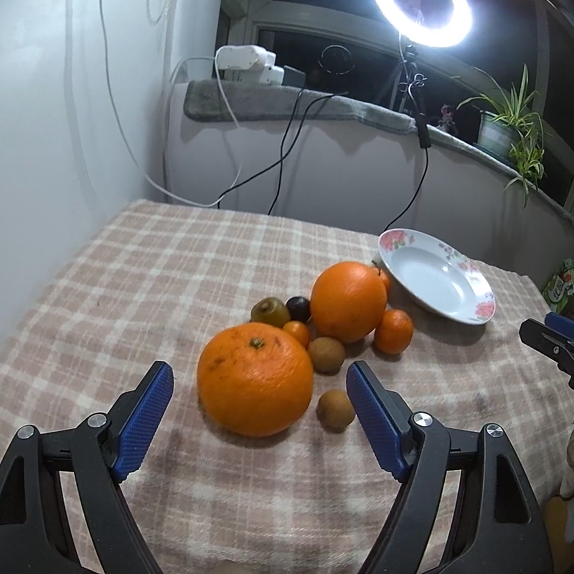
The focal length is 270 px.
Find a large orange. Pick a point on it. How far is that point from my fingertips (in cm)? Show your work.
Where the fingertips would meet: at (260, 363), depth ≈ 13.1 cm
Large orange: at (254, 372), depth ≈ 14.1 cm
Forward = object depth − fingertip depth = 14.1 − 13.1 = 1.0 cm
Right of the fingertips ≈ -0.3 cm
Down from the fingertips ≈ 0.8 cm
Distance = √(forward² + right² + down²) = √(1.0² + (-0.3)² + 0.8²) = 1.3 cm
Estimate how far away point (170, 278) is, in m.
0.266
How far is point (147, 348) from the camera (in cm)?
20.0
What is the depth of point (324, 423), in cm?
17.2
